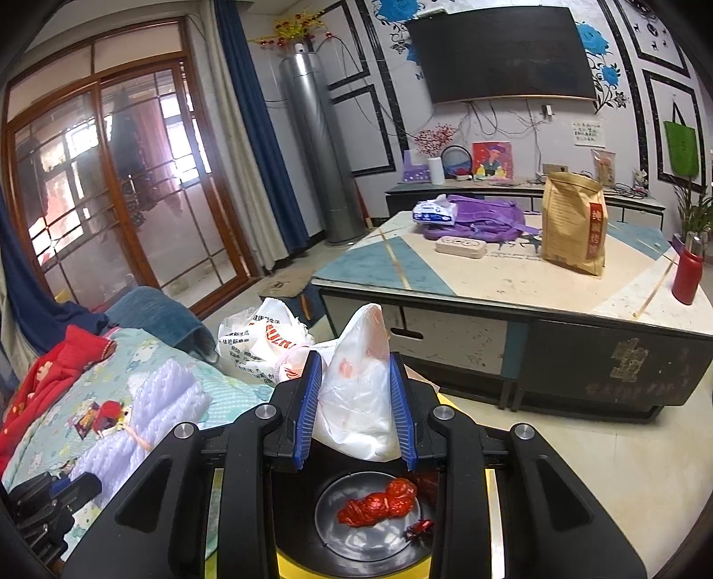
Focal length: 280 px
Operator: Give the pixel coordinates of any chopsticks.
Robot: chopsticks not visible
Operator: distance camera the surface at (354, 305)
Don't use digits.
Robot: eighty-three centimetres
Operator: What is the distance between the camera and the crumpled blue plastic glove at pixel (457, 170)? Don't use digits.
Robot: not in this picture
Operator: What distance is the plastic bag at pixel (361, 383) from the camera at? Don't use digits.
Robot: eleven centimetres
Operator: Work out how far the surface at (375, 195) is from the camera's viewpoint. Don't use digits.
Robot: two hundred forty centimetres
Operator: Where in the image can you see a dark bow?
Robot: can't see any dark bow
